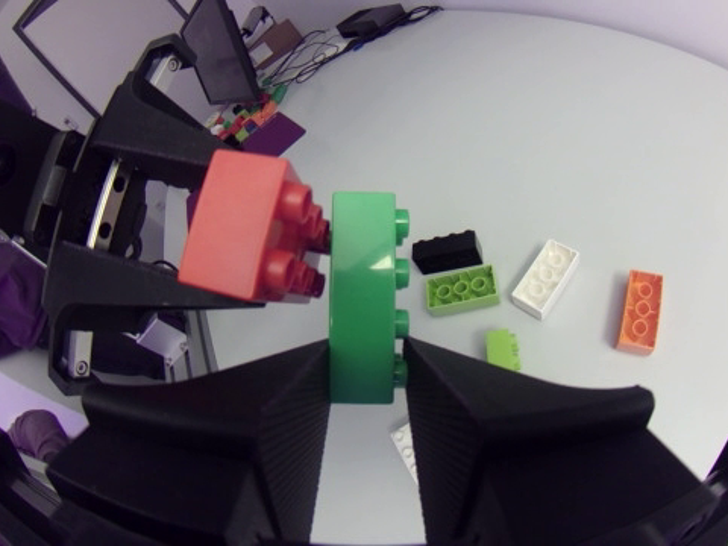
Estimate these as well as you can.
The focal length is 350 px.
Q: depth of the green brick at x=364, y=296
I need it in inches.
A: ~5 in.
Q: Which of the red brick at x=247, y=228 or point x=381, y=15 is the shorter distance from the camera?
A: The red brick at x=247, y=228.
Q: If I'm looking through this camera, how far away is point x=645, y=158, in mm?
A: ~265 mm.
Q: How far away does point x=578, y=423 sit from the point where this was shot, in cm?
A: ~4 cm.
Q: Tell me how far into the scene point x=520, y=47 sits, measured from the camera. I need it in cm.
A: ~47 cm.
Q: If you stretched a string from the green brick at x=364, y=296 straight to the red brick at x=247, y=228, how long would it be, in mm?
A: ~58 mm.
